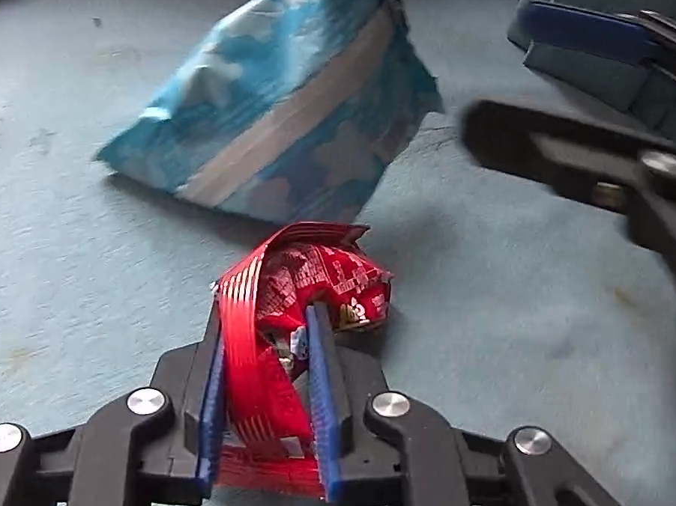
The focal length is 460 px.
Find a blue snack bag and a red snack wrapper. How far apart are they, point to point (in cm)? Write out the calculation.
Blue snack bag: pixel (283, 120), depth ~ 14.8 cm
Red snack wrapper: pixel (308, 263), depth ~ 12.9 cm
Difference in the image plane ~ 4.4 cm
Depth difference = 14.8 - 12.9 = 1.9 cm
Total distance = sqrt(difference in the image plane**2 + depth difference**2) = sqrt(4.4**2 + 1.9**2) = 4.8 cm
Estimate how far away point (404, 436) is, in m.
0.07
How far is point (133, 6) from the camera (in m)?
0.28
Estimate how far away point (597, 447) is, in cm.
12.3
